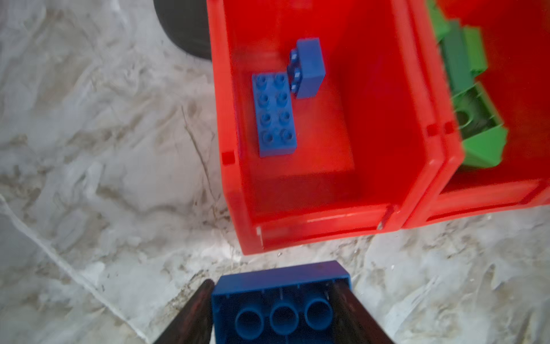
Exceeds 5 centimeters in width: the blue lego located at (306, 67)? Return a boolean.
false

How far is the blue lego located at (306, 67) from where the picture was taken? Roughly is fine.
about 16 centimeters

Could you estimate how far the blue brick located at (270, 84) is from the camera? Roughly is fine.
about 17 centimeters

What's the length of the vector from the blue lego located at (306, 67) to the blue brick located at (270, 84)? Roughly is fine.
about 3 centimeters

